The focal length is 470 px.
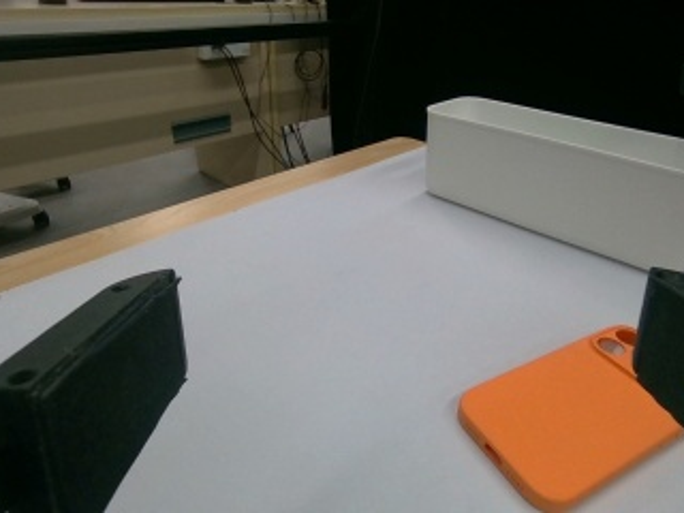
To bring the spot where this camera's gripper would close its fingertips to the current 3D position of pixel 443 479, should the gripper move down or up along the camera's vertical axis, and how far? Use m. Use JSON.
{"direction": "down", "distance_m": 0.104}

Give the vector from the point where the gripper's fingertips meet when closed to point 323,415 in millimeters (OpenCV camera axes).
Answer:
(-24, 83, 150)

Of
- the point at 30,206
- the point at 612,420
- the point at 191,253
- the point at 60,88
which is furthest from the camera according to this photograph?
the point at 30,206

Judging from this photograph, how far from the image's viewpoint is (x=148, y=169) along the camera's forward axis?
2203 mm

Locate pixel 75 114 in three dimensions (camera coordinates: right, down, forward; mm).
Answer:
(-723, -388, 1285)

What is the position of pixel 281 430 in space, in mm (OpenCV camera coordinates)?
(-33, 95, 254)

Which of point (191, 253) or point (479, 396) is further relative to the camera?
point (191, 253)

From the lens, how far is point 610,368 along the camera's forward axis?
274mm

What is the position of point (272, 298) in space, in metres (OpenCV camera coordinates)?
(-0.052, 0.032, 0.357)

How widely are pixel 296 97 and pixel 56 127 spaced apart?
0.812m

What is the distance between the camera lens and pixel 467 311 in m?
0.345

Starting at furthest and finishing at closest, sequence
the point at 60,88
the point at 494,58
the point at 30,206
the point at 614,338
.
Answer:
the point at 30,206
the point at 60,88
the point at 494,58
the point at 614,338

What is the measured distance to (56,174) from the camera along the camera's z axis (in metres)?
1.307

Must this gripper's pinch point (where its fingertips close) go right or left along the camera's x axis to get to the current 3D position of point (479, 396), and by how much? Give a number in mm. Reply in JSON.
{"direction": "right", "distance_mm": 64}

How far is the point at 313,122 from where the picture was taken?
7.247 ft

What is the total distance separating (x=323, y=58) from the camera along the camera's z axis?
1.779m

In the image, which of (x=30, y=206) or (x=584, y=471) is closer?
(x=584, y=471)

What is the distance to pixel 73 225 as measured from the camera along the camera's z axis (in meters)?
1.730

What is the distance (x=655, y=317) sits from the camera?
0.270 feet

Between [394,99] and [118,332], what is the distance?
4.568 feet

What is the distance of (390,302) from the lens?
35.4cm

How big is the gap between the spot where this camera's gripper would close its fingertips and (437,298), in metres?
0.254

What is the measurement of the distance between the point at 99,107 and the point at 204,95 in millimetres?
328

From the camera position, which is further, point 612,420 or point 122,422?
point 612,420

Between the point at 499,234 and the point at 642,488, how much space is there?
0.867 ft

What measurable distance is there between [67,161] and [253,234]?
113.0 cm

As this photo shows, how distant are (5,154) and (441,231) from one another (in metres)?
1.240
